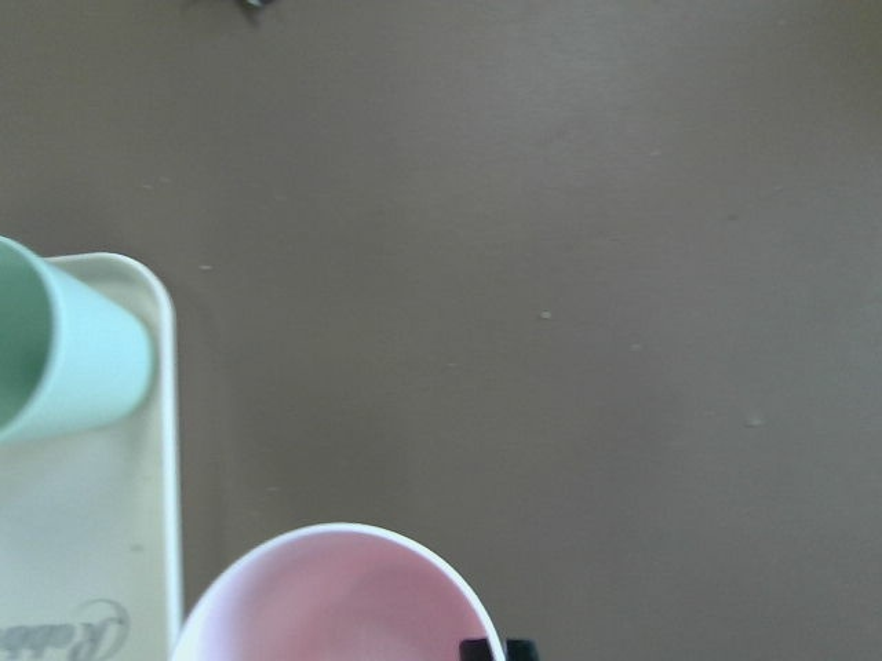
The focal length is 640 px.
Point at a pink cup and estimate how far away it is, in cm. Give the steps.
Location: (330, 601)
Edge pixels: (206, 592), (473, 592)
Size in pixels = 473 − 206 = 267 px
Real size ≈ 7.6 cm
Depth = focal length × real size ÷ size in pixels = 640 × 7.6 ÷ 267 = 18.2 cm
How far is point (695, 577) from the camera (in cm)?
26.1
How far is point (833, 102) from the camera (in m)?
0.290
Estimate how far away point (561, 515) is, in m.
0.269
